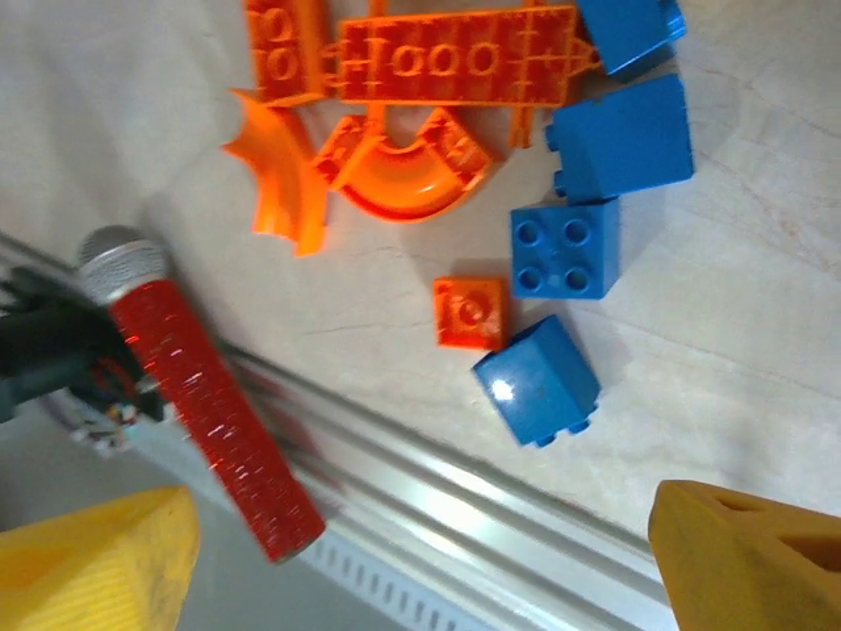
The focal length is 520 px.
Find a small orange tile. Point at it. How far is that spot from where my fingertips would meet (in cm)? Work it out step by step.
Where the fingertips would meet: pixel (422, 512), depth ≈ 9.3 cm
Small orange tile: pixel (472, 314), depth ≈ 23.0 cm
Forward = object depth - fingertip depth = 23.0 - 9.3 = 13.7 cm
Right of the fingertips ≈ 2.4 cm
Down from the fingertips ≈ -3.6 cm
Total distance = √(forward² + right² + down²) = √(13.7² + 2.4² + (-3.6)²) = 14.4 cm
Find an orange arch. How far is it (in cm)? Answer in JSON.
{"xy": [401, 163], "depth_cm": 22.6}
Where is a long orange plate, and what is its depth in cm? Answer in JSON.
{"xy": [454, 59], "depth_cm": 19.0}
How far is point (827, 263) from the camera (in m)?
0.17
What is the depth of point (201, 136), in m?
0.30
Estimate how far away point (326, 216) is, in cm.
26.8
